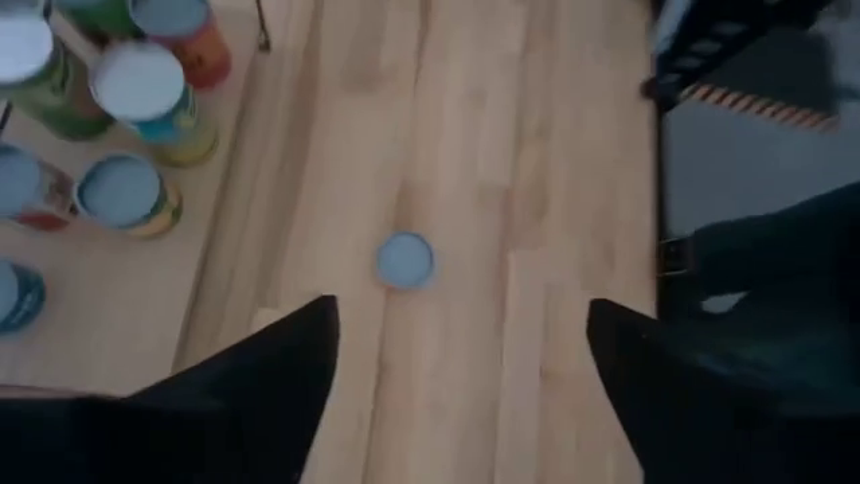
Query: Would you say the grey lid at (24, 168) is less than 40 inches from the gripper's fingertips? True or false?
Result: true
